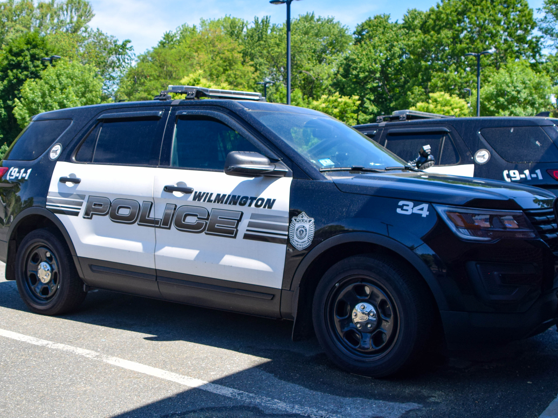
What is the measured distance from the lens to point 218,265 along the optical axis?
14.2 feet

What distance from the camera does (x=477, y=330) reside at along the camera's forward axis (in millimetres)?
3470

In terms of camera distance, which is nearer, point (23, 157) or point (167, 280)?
point (167, 280)

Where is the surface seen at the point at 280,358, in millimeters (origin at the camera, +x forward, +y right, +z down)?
(4304, 8, 1059)

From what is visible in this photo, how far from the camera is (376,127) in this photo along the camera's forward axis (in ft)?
26.1

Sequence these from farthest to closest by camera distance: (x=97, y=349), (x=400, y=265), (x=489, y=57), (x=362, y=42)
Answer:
(x=362, y=42)
(x=489, y=57)
(x=97, y=349)
(x=400, y=265)

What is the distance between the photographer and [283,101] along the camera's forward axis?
1353 inches

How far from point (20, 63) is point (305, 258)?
52.8 metres

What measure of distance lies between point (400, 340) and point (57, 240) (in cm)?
319

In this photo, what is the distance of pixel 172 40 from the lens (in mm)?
73357

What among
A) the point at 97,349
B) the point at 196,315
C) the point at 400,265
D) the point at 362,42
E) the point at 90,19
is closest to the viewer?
the point at 400,265

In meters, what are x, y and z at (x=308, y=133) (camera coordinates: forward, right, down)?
(4.58, 0.22, -0.57)

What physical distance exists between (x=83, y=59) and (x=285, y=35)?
2323 centimetres

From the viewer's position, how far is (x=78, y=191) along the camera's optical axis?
5.17 metres

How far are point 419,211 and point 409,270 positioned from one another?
14.3 inches

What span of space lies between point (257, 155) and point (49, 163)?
233 cm

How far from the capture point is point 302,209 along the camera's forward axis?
3991mm

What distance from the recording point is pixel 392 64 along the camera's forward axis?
49.6 m

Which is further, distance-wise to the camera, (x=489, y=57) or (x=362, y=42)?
(x=362, y=42)

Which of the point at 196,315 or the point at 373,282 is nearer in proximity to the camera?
the point at 373,282

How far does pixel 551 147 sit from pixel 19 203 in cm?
548

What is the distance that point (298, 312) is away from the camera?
405 cm

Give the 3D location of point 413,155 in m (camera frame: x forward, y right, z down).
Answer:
(7.58, 1.69, -0.67)
